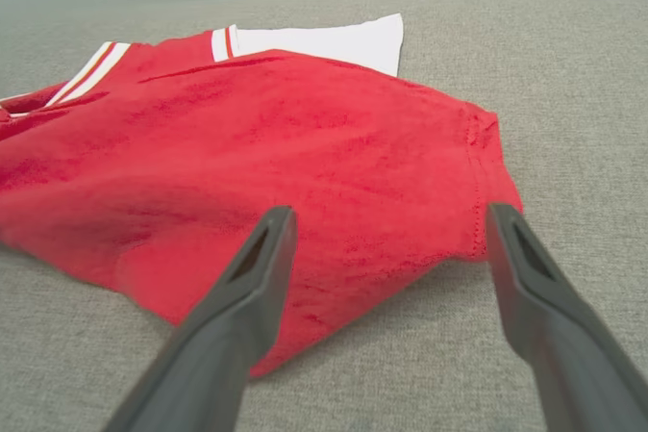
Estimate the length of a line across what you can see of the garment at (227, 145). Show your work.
True size ≈ 12.3 cm
Edge pixels: (154, 311), (270, 50)
Size in the image = √((270 - 154)² + (311 - 50)²) = 286 px
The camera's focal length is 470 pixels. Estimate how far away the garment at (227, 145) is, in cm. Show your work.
Distance = focal length · true size / size in the image = 470 · 12.3 / 286 = 20.2 cm
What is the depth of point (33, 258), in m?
0.224
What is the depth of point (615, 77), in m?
0.281
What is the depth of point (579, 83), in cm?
27.9
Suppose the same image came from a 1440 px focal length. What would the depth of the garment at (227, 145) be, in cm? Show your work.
Distance = focal length · true size / size in the image = 1440 · 12.3 / 286 = 61.9 cm
